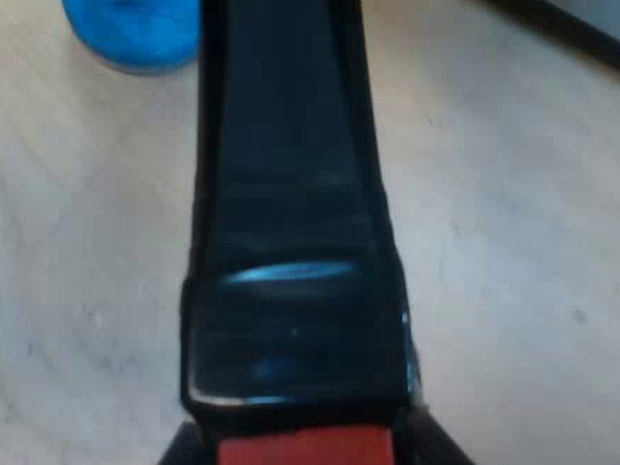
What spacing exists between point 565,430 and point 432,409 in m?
0.04

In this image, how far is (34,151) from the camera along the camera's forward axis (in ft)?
0.89

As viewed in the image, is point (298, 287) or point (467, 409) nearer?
point (298, 287)

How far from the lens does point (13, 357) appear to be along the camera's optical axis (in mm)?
250

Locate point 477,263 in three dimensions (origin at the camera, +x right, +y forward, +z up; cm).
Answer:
(5.0, 25.8, -0.9)

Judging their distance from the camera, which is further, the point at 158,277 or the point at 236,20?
the point at 158,277

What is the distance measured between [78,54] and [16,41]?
0.070 feet

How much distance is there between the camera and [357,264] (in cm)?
9.3

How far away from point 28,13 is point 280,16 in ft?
0.68

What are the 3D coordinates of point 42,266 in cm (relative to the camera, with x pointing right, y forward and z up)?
(-8.1, 25.9, -1.0)

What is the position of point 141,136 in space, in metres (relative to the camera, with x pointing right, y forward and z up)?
(-0.053, 0.272, 0.030)

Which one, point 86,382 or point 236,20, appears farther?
point 86,382

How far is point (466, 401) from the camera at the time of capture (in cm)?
24.5

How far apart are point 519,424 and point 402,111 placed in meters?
0.10

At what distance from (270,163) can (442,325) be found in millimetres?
164

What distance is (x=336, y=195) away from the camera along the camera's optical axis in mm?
96

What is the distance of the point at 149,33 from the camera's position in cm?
26.4

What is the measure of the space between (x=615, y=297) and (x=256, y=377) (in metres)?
0.19

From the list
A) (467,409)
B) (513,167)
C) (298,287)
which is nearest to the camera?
(298,287)

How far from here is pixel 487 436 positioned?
24.1 cm

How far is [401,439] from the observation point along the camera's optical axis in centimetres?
9.3

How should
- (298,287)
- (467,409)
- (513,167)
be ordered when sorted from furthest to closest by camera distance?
1. (513,167)
2. (467,409)
3. (298,287)

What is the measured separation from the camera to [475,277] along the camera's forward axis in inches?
10.09
